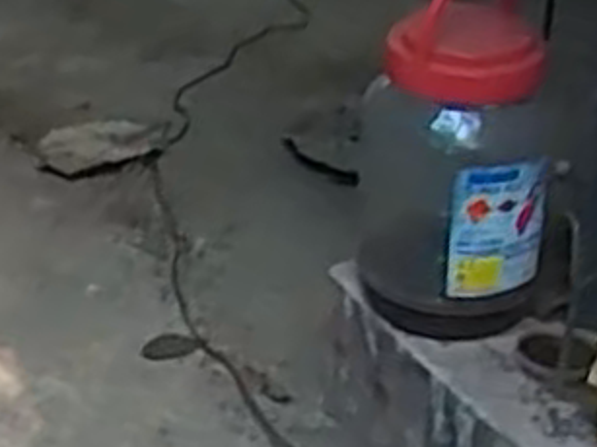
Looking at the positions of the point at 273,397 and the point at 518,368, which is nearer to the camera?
the point at 518,368

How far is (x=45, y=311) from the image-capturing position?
6.826ft

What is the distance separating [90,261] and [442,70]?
88.4cm

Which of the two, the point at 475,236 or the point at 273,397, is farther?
the point at 273,397

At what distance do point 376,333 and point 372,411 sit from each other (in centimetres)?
11.1

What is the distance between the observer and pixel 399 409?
1722 millimetres

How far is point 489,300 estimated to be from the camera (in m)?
1.621

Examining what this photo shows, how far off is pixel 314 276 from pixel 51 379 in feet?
1.333

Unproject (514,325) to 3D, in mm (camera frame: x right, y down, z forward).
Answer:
(262, 124, 1709)

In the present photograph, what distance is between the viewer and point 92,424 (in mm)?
1866

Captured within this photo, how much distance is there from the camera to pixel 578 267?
1765 mm

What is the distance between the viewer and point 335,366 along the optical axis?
1827 mm

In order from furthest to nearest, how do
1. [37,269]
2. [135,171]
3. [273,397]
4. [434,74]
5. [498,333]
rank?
[135,171], [37,269], [273,397], [498,333], [434,74]

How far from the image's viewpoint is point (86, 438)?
1.838 meters

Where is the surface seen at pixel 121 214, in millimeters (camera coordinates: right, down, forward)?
(-301, -15, 2393)

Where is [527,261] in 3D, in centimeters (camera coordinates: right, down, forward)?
(26.1, 4.3, 160.2)

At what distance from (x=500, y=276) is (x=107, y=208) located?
0.980 meters

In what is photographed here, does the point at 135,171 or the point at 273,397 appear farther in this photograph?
the point at 135,171

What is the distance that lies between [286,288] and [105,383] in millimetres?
298

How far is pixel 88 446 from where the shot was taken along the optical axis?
1.826 meters

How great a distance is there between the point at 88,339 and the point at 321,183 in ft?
1.936

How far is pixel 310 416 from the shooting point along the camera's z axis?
1875mm

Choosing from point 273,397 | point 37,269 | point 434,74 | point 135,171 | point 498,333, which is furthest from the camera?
point 135,171
